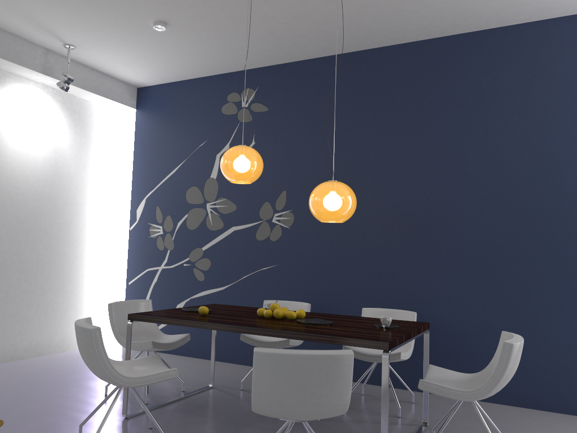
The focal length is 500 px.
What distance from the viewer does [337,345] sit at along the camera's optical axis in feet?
17.2

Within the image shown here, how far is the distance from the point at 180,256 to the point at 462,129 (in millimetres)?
3632

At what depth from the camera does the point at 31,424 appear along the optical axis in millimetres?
3594

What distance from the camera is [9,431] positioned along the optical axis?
344 cm

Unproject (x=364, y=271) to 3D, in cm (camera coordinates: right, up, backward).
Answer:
(79, -57, -516)

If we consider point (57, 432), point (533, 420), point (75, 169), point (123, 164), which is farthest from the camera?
point (123, 164)

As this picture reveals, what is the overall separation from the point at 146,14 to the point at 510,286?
422cm

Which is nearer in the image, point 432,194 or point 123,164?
point 432,194

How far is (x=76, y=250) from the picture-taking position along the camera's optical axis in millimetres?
6320

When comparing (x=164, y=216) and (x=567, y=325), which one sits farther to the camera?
(x=164, y=216)

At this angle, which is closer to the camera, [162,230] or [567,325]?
[567,325]

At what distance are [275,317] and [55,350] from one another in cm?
365

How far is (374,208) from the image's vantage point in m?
5.17

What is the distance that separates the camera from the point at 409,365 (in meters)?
4.87

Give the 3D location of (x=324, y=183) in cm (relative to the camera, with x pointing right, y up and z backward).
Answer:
(26, 24, -368)

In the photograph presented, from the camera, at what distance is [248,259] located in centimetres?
582

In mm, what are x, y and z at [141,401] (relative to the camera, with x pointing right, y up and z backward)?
(-958, -1199, -3248)

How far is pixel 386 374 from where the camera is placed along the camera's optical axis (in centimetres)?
289

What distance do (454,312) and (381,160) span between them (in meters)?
1.67

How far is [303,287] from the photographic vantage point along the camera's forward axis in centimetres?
547

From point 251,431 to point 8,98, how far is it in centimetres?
447

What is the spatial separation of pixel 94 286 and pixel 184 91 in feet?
9.25

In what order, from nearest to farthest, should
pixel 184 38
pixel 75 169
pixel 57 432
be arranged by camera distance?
pixel 57 432 → pixel 184 38 → pixel 75 169
